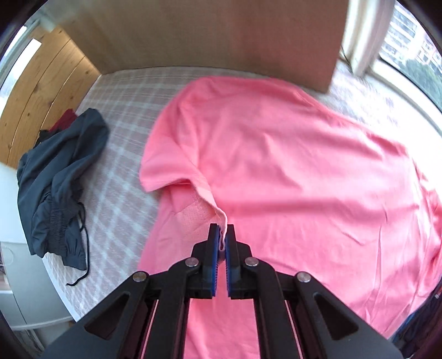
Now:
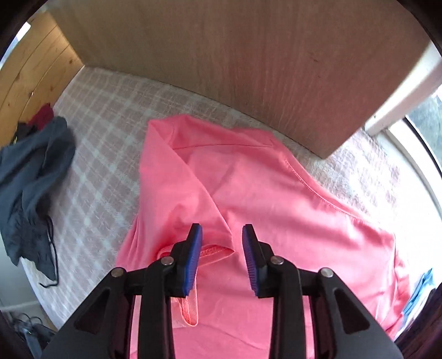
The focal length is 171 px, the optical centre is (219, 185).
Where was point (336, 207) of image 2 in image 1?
[348, 124]
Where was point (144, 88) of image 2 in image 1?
[172, 72]
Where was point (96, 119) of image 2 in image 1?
[128, 105]
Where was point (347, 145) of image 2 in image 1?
[341, 83]
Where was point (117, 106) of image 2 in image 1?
[148, 90]
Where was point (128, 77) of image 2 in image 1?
[152, 69]
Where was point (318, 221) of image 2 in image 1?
[339, 135]
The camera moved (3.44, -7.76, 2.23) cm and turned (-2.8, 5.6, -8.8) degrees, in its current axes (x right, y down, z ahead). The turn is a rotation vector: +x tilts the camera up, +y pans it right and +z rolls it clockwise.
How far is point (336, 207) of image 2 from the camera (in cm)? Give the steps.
In image 1: (348, 124)
Lens distortion: too large to triangulate
Estimated depth ≈ 14.1 cm
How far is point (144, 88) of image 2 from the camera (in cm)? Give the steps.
In image 1: (172, 72)
Lens distortion: too large to triangulate
Estimated depth ≈ 19.8 cm
